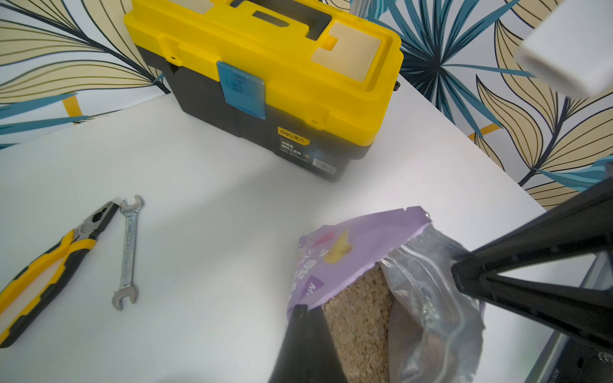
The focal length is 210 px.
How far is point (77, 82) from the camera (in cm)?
35.7
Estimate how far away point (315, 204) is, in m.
0.372
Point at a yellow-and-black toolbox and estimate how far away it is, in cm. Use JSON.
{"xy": [284, 71], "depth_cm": 24.6}
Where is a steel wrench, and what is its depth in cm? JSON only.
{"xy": [131, 210], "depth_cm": 32.5}
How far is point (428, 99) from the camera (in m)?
0.580
